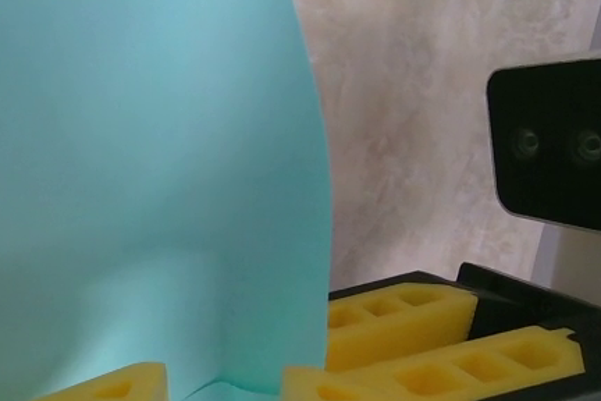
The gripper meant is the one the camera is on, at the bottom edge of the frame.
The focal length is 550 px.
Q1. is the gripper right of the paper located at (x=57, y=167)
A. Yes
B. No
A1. A

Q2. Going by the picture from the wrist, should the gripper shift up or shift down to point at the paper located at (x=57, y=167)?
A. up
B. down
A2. A

